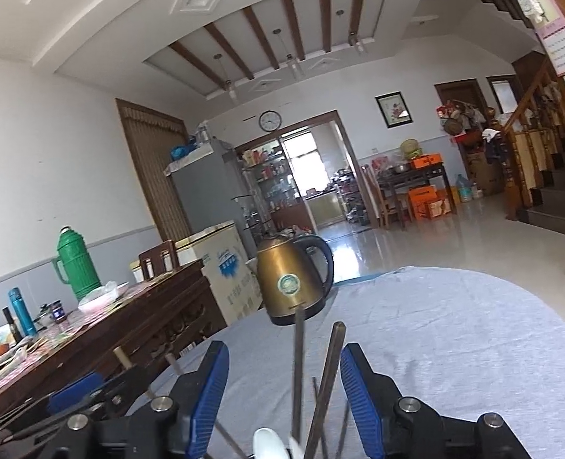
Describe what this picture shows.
A gripper reaches over a cloth-covered table with a gold and black kettle on it, in a large home with a dark wooden sideboard, a tall refrigerator and a staircase.
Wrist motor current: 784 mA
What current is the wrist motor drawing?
The wrist motor is drawing 784 mA.
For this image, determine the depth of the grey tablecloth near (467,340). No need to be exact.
0.4 m.
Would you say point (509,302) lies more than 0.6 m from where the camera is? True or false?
False.
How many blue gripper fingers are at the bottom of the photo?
There are two blue gripper fingers.
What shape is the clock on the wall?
The wall clock is round.
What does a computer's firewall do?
A firewall monitors network traffic and blocks connections that its rules don't allow.
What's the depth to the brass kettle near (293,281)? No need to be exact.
0.7 m.
